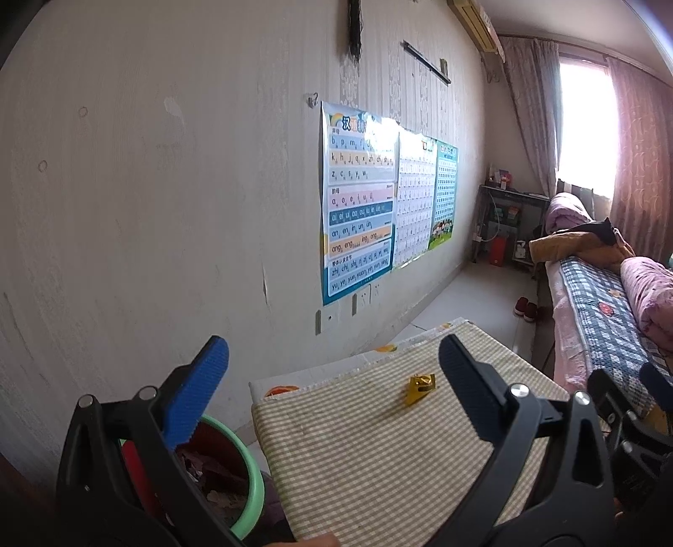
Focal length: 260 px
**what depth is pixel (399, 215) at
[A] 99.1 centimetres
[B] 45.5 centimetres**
A

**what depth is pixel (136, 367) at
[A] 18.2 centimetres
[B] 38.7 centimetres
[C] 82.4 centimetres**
B

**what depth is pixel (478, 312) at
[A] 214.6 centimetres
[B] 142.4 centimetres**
B

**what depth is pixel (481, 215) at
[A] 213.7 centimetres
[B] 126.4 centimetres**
A

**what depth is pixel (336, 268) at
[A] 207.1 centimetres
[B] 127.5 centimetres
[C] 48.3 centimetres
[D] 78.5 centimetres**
D

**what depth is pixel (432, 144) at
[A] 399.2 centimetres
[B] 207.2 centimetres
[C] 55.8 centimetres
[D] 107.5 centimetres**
D

